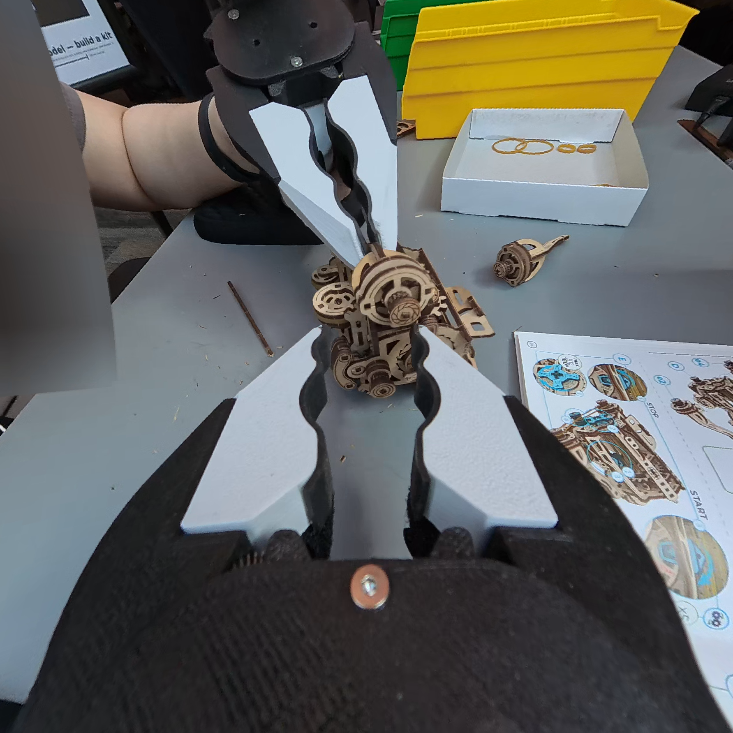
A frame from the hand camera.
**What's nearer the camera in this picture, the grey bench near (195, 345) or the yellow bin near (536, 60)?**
The grey bench.

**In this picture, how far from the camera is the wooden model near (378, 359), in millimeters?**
165mm.

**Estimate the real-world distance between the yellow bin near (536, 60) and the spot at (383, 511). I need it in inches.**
19.1in.

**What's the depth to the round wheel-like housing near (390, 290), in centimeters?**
12.8cm.

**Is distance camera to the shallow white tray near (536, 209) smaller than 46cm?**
Yes.

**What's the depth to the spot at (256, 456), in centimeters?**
7.7cm.

